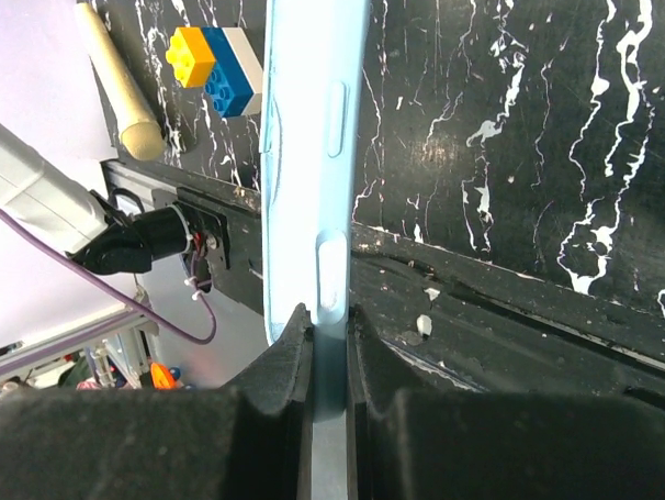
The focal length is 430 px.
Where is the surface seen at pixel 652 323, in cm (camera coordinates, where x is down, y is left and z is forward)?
(3.6, -15.5, 20.4)

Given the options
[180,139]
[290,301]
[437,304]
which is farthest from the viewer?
[180,139]

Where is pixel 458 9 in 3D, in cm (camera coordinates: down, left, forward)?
(-12.7, -6.7, 22.7)

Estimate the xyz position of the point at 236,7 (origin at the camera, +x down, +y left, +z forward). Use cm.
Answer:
(-20.4, 8.1, 36.3)

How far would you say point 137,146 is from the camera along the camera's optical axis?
20.56 inches

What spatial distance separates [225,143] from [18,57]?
0.448 meters

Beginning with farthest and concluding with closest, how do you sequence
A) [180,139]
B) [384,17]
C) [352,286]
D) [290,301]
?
[180,139] → [352,286] → [384,17] → [290,301]

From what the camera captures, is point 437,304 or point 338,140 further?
point 437,304

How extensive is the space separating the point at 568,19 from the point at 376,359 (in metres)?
0.188

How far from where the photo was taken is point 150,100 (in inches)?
21.59

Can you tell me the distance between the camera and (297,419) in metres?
0.073

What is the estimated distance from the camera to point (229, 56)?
1.139 feet

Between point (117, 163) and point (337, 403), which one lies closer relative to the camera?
point (337, 403)

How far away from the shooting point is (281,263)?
0.561ft

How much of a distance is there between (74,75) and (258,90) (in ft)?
1.708

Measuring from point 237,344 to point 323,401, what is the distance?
0.498 m

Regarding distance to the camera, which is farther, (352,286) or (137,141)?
(137,141)

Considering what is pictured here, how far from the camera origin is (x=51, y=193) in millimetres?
406

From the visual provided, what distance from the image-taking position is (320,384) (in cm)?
11.2

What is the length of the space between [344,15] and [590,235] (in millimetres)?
178

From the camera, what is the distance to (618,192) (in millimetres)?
197

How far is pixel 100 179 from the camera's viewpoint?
0.776m

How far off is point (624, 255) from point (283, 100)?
17.5cm
